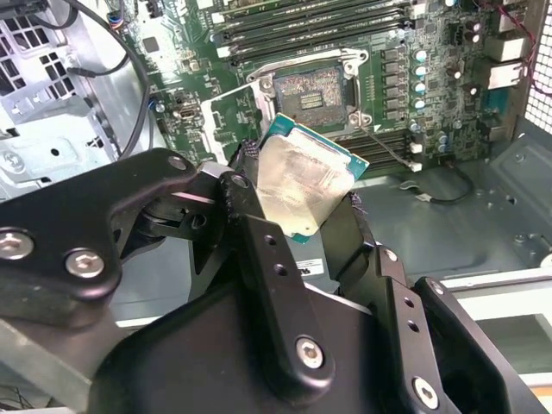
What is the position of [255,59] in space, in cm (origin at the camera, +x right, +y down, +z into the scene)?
(-1.5, -12.1, 28.1)

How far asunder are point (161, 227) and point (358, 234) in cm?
7.1

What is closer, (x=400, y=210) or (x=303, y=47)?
(x=303, y=47)

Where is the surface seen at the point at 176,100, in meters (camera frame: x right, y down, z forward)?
(-0.086, -0.092, 0.299)

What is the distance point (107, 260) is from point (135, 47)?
270mm

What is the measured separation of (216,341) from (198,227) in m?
0.05

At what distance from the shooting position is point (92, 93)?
12.39 inches

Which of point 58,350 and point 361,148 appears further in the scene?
point 361,148

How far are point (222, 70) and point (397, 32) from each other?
0.14 m

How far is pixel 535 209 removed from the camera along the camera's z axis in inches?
9.20

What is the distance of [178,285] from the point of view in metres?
0.28

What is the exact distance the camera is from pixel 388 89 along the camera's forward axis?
0.949 ft

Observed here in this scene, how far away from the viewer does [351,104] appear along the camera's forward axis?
301 millimetres

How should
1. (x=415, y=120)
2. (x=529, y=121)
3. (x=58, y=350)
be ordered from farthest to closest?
(x=415, y=120) > (x=529, y=121) > (x=58, y=350)

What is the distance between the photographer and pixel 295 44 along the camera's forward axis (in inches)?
10.77

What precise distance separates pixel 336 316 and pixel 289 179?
0.236 ft

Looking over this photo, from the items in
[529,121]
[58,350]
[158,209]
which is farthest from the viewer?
[529,121]

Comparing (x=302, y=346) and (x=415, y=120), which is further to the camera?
(x=415, y=120)

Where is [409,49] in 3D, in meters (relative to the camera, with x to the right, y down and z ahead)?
(0.110, -0.127, 0.276)

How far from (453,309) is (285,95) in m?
0.24

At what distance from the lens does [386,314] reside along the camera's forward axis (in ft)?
0.28

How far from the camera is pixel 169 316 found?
0.07m

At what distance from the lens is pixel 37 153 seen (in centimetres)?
24.5
